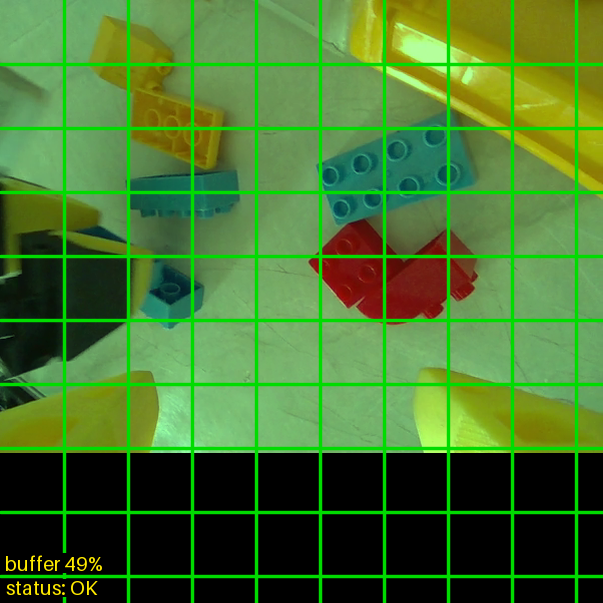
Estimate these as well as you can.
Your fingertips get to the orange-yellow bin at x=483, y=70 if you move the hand 0.064 m to the right, 0.067 m up and 0.068 m forward.
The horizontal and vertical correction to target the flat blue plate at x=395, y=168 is 0.049 m to the right and 0.025 m up.
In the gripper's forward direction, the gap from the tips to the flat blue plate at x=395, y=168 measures 0.100 m.
